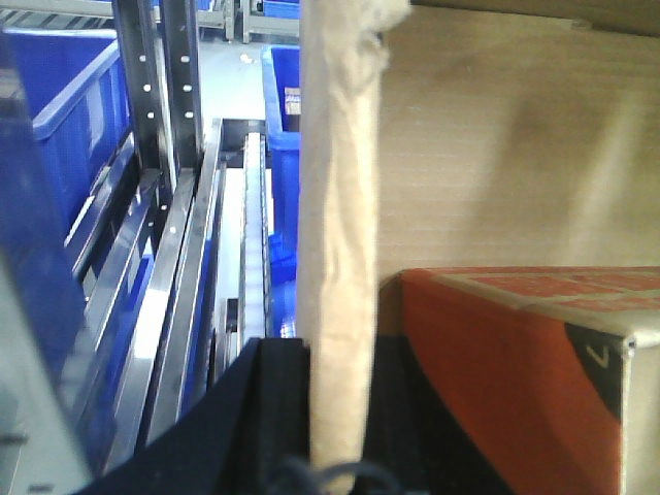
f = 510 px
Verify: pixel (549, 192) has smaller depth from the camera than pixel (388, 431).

No.

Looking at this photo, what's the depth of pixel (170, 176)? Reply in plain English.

From where the picture was taken, pixel (170, 176) is about 33.9 inches away.

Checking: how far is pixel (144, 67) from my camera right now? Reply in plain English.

The camera's distance to pixel (144, 67) comes out to 30.8 inches.

